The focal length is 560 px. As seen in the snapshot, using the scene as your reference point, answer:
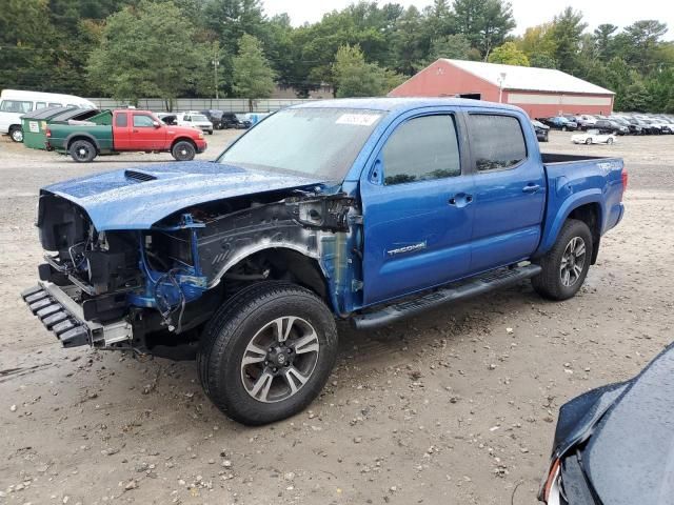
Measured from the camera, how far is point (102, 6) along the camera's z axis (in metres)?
64.9

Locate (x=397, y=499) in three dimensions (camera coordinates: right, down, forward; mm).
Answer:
(302, 1230, 2812)

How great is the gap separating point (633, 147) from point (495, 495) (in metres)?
32.8

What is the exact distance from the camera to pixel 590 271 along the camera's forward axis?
6805 mm

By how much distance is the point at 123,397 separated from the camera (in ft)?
12.3

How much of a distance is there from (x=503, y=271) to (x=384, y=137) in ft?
6.40

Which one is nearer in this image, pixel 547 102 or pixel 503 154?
pixel 503 154

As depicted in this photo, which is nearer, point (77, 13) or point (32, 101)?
point (32, 101)

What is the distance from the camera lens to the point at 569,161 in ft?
18.7

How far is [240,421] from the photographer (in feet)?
10.9

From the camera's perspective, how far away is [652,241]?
837 centimetres

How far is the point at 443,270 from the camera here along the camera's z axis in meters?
4.29

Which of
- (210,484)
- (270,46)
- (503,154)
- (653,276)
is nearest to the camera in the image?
(210,484)

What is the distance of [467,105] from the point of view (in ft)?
14.7

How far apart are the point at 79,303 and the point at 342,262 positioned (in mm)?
1627

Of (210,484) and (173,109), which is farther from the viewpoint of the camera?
(173,109)

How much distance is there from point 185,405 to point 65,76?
61.1m

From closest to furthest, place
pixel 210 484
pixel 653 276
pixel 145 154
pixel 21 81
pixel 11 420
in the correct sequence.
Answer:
pixel 210 484 → pixel 11 420 → pixel 653 276 → pixel 145 154 → pixel 21 81

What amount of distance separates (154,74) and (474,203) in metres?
48.3

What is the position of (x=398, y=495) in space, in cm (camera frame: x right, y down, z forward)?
(31, 122, 284)

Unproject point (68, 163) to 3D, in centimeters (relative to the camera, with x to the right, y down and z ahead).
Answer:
(-818, -272, 1723)

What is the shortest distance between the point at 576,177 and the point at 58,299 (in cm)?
445

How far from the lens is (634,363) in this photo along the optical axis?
432cm
